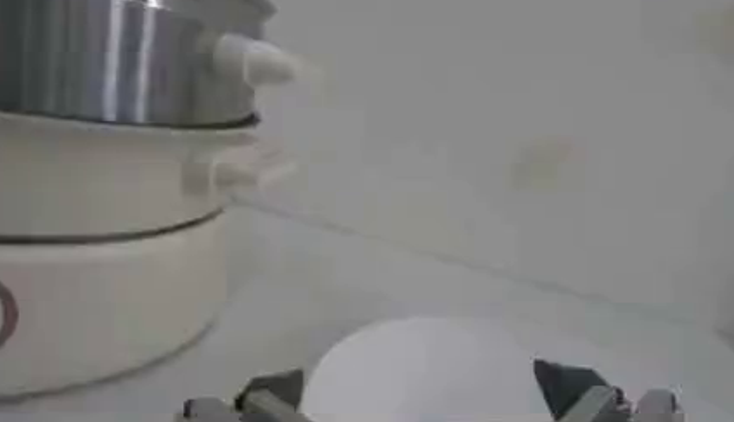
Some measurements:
Does the steamer at 30,21 appear closer to the camera than point 534,87 in this picture? Format: JSON
Answer:
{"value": true}
camera to the white plate at 418,370 distance pls
(in mm) Format: JSON
Answer:
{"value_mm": 380}
which is nearer, point 18,253 or point 710,360
Format: JSON
Answer:
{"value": "point 18,253"}
Given point 284,130 and point 217,249, return the one closer to the camera. Format: JSON
Answer:
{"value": "point 217,249"}
How far off is point 620,9 from whoever took this picture in mm? Format: JSON
Answer:
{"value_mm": 574}
